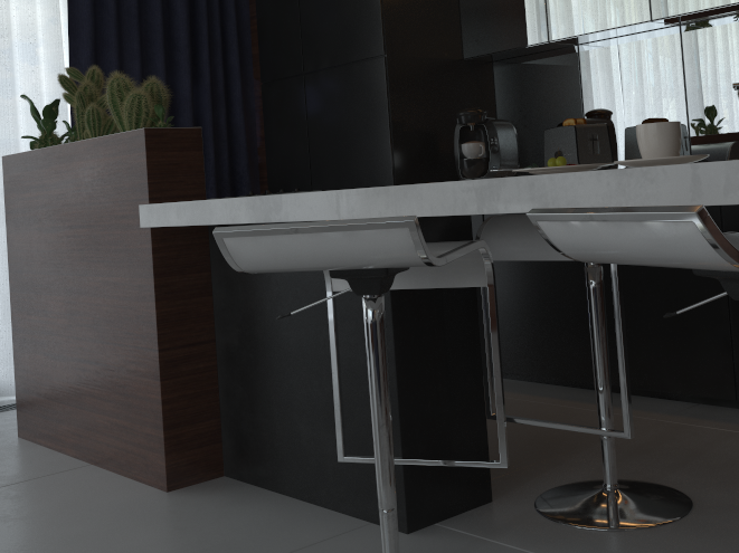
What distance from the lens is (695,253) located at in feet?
3.99

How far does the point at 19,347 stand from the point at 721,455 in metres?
2.25

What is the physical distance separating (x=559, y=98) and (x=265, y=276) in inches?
85.6

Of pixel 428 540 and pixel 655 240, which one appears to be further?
pixel 428 540

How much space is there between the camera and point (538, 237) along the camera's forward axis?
2158 mm

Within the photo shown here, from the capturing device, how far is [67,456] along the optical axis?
3.16 meters

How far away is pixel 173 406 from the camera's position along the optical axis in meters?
2.70

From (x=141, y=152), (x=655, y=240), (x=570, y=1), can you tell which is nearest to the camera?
(x=655, y=240)

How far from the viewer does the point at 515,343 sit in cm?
373

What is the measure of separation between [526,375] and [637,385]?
0.52 metres

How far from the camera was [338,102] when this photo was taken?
4367 millimetres

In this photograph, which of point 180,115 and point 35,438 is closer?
point 35,438

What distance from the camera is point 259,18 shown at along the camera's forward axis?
15.6 ft

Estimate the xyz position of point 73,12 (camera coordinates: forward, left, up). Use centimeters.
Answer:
(423, 130, 115)

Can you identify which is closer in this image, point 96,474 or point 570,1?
point 96,474

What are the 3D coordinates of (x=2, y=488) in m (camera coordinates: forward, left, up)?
(2.85, 1.02, -0.58)

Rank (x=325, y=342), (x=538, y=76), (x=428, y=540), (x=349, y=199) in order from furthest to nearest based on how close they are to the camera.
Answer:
(x=538, y=76) → (x=325, y=342) → (x=428, y=540) → (x=349, y=199)

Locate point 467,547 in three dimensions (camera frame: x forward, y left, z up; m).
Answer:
(2.13, -0.20, -0.56)

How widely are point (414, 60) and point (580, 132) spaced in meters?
0.86

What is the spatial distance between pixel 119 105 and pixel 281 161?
2011 mm

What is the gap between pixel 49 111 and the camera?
3.26 metres

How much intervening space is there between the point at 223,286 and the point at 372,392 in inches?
36.9

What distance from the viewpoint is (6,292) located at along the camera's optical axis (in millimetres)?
4163
